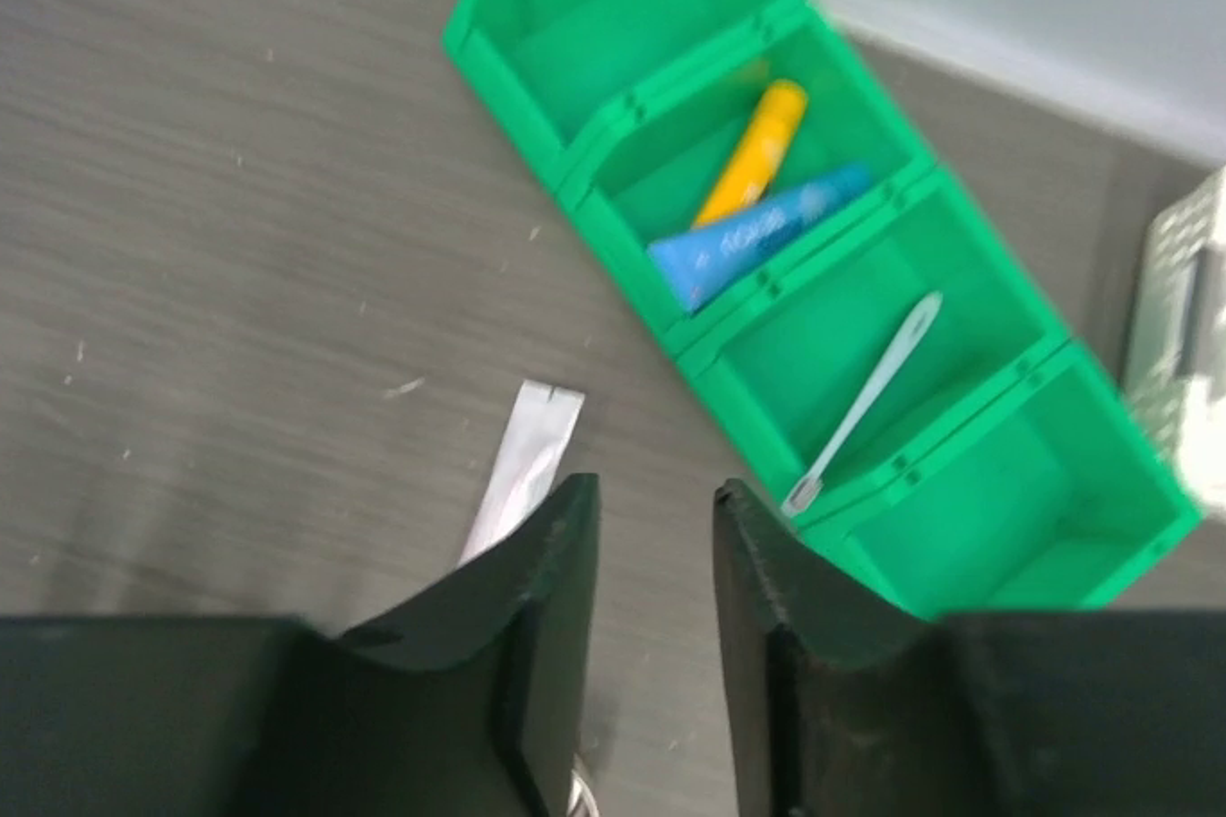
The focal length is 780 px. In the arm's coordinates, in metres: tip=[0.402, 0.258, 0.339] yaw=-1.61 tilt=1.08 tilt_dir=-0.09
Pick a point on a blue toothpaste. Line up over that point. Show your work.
Blue toothpaste: at (721, 251)
Going straight down, the gripper lands at: (609, 535)
Gap right in the picture ≈ 0.060 m
Gap up in the picture ≈ 0.158 m
Picture right, in the arm's axes = (cos(yaw), sin(yaw)) = (cos(-1.61), sin(-1.61)) = (-0.039, -0.999)
Picture up, in the arm's axes = (-sin(yaw), cos(yaw)) = (0.999, -0.039)
Move = gap right * picture right + gap up * picture up = 0.060 * (-0.039, -0.999) + 0.158 * (0.999, -0.039) = (0.156, -0.066) m
New position = tip + move = (0.402, 0.258) + (0.156, -0.066) = (0.558, 0.192) m
Length of the move = sqrt(0.156^2 + (-0.066)^2) = 0.169 m
Lined up to begin with (within 0.02 m)? 0.169 >= 0.02, so no
